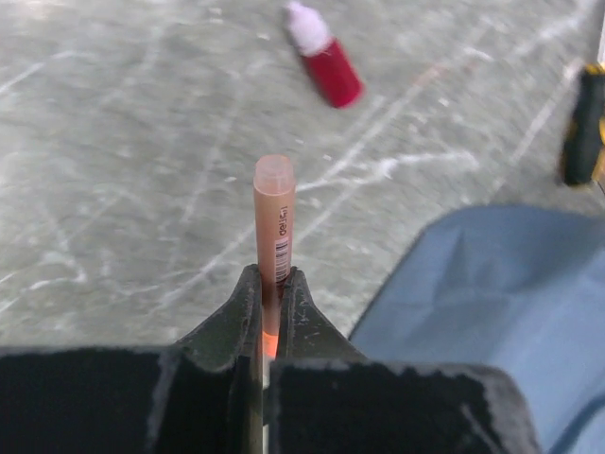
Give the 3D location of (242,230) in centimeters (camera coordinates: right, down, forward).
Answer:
(-3.6, 0.2, 24.2)

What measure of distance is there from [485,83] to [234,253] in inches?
8.36

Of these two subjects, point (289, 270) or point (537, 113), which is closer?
point (289, 270)

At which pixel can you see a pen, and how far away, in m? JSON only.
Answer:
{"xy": [273, 202], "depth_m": 0.103}

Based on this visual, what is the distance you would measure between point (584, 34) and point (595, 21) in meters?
0.013

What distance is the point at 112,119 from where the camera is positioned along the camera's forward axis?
0.188 meters

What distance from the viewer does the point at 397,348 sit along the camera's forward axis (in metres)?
0.287

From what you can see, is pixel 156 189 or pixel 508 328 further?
pixel 508 328

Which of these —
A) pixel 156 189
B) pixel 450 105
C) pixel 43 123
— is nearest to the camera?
pixel 43 123

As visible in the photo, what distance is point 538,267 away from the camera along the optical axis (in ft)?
0.856

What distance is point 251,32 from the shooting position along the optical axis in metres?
0.203

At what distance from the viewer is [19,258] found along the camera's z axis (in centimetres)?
19.1

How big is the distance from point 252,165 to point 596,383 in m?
0.311

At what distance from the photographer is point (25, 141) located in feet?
0.575

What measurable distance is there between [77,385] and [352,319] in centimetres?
29.4

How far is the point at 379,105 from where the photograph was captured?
25.5 centimetres

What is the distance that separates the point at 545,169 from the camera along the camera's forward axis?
1.188ft

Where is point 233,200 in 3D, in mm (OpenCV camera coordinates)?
(-39, -15, 232)
